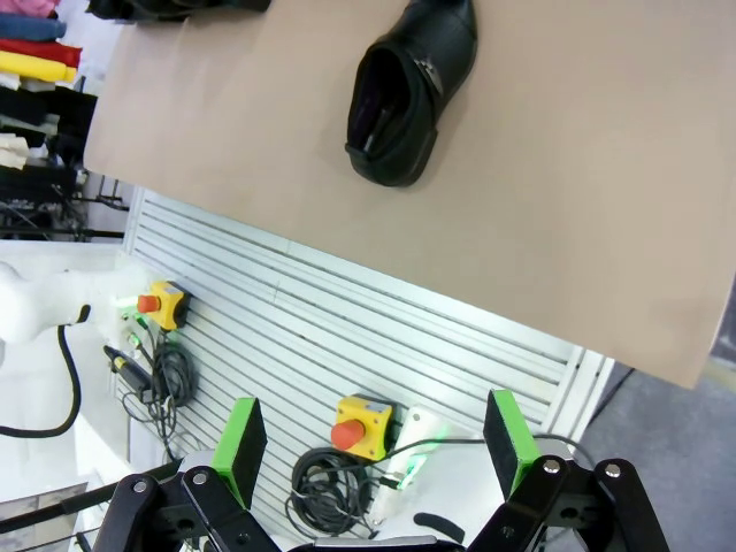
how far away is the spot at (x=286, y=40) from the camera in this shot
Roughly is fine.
about 52 centimeters

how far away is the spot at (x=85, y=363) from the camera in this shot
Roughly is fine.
about 162 centimeters

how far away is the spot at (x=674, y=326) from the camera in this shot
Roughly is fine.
about 33 centimeters

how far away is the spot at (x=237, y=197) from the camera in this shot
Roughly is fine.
about 57 centimeters

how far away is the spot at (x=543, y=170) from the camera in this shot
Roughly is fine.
about 39 centimeters

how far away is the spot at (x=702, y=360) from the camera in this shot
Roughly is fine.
about 31 centimeters

